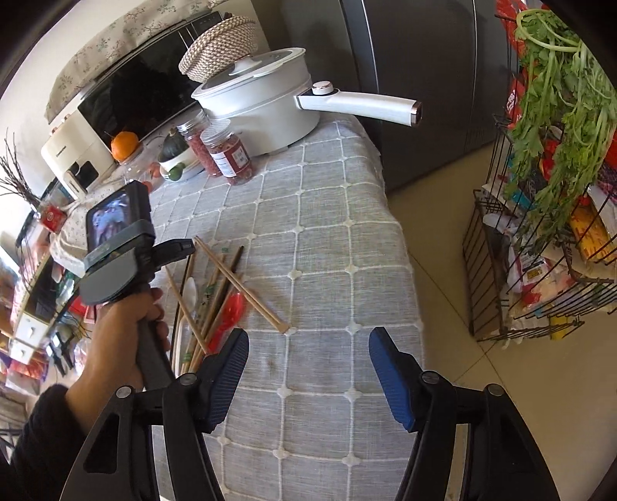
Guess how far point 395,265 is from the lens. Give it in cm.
That's 26.2cm.
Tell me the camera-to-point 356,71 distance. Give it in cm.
It's about 38.0cm away.
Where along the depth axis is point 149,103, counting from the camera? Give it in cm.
It's 40.0cm away.
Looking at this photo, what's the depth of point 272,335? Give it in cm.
It's 26.2cm away.
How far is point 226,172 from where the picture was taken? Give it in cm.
Roughly 38.0cm.
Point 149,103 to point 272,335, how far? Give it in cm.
The distance is about 66.0cm.
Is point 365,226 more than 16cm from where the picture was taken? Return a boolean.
True
